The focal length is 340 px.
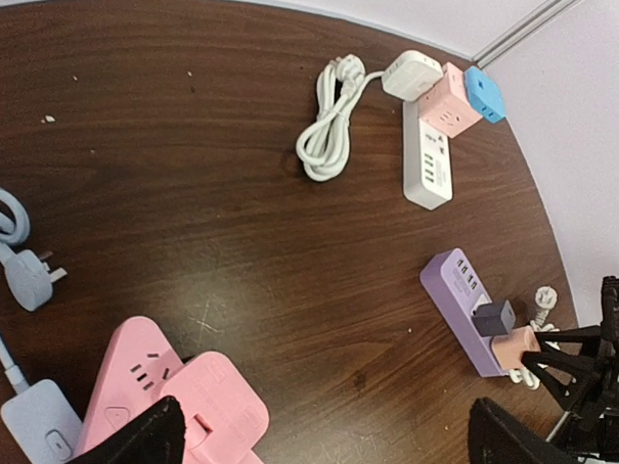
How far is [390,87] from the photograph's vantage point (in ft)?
1.248

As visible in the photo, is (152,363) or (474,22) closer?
(152,363)

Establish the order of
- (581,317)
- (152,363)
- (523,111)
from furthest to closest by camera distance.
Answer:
1. (523,111)
2. (581,317)
3. (152,363)

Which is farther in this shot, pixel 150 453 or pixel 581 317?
pixel 581 317

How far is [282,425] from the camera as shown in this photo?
0.774ft

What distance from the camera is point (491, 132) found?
0.542m

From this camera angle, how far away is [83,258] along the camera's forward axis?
210 mm

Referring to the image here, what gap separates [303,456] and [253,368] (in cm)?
8.4

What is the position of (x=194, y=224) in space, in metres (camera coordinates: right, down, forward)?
(-0.089, -0.006, 0.258)

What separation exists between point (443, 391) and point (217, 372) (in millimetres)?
244

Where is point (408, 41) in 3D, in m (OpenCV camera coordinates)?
(0.165, -0.326, 0.509)

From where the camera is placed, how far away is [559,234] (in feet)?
1.914

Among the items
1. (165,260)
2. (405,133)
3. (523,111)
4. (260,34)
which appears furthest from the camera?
(523,111)

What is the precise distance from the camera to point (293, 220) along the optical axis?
0.299 metres

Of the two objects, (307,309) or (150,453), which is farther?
(307,309)

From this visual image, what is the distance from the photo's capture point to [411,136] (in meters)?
0.390

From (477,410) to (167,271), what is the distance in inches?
8.59

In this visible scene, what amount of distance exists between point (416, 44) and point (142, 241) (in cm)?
53.7

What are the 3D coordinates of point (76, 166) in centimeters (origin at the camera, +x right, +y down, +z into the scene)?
(-18.3, -5.3, 22.6)

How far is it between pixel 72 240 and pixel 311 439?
0.239m

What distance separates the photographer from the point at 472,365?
13.53 inches

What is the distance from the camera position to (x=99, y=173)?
23.3 centimetres

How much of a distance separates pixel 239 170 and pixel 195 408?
194mm
